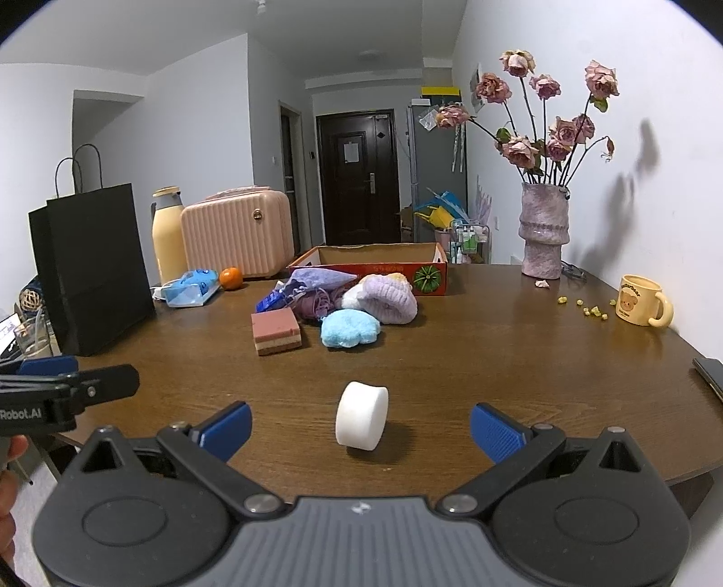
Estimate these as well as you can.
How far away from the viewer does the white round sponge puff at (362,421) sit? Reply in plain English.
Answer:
About 0.280 metres.
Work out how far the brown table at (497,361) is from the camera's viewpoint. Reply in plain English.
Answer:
Roughly 0.434 metres.
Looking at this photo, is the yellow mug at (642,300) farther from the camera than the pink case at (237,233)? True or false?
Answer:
False.
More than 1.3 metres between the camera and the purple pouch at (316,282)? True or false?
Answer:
False.
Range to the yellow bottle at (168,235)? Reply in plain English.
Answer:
The camera is 0.878 metres from the yellow bottle at (168,235).
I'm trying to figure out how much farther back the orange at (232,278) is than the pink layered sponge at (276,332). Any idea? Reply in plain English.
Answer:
0.328 metres behind.
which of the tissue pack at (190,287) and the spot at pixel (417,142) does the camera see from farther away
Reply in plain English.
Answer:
The spot at pixel (417,142) is more distant.
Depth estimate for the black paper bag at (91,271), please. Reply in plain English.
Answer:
I'd estimate 0.518 metres.
